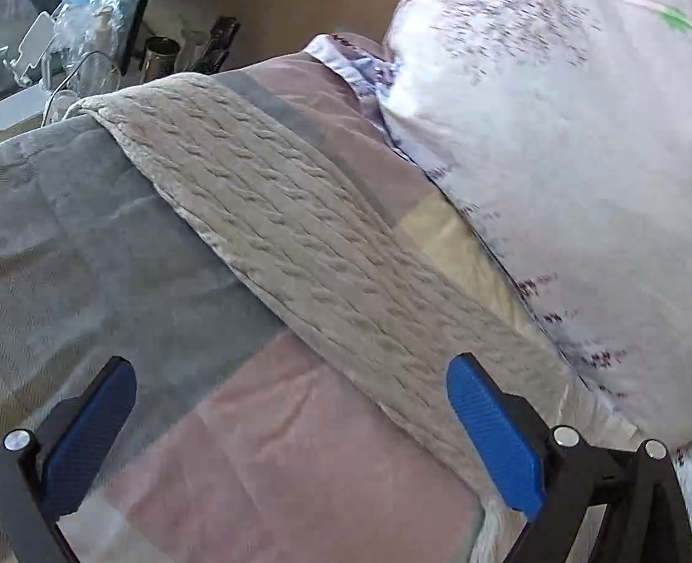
**Question:** distance from camera to the spot at (141, 393) in cm?
**Answer:** Around 13.0 cm.

**Question:** Determine the distance from the spot at (141, 393) to the spot at (405, 143). Measure in cm.
**Answer:** Around 26.6 cm.

**Question:** Of the spot at (260, 472) and the spot at (264, 208), which lies nearer to the camera?
**Answer:** The spot at (260, 472).

**Question:** Would you say the spot at (156, 356) or the spot at (405, 143) is farther from the camera?
**Answer:** The spot at (405, 143).

**Question:** Are the camera and the spot at (115, 370) less than 23 cm apart? Write 1 for yes and 0 for no.
**Answer:** 1

